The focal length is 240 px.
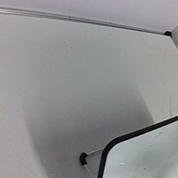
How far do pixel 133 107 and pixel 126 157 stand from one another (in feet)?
1.012

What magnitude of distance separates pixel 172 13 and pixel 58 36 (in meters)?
0.466

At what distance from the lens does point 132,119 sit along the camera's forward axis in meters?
0.580

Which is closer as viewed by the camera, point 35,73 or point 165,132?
point 165,132

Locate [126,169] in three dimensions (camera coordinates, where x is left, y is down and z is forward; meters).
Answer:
(-0.049, 0.111, 0.319)

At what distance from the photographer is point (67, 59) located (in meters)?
0.587

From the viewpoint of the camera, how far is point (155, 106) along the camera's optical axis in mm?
642

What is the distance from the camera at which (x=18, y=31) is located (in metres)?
0.562

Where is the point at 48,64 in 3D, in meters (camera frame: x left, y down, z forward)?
(0.093, -0.056, 0.550)

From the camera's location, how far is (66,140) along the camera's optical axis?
1.544 feet

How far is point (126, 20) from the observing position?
0.802 meters

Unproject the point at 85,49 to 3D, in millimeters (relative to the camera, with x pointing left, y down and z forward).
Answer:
(10, -105, 637)

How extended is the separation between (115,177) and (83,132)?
19.4 centimetres

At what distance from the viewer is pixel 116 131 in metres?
0.536

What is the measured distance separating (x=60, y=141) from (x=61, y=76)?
0.156 metres

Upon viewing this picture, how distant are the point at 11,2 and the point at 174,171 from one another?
1.854 feet

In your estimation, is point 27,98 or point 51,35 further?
point 51,35

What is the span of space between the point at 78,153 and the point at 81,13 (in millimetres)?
432

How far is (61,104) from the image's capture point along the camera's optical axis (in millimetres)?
510

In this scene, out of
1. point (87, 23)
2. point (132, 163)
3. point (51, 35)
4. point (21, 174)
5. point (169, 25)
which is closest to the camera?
point (132, 163)

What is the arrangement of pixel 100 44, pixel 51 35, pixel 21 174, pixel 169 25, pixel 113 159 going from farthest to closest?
1. pixel 169 25
2. pixel 100 44
3. pixel 51 35
4. pixel 21 174
5. pixel 113 159

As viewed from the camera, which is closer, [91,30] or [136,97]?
[136,97]

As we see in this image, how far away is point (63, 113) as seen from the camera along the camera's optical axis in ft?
1.642
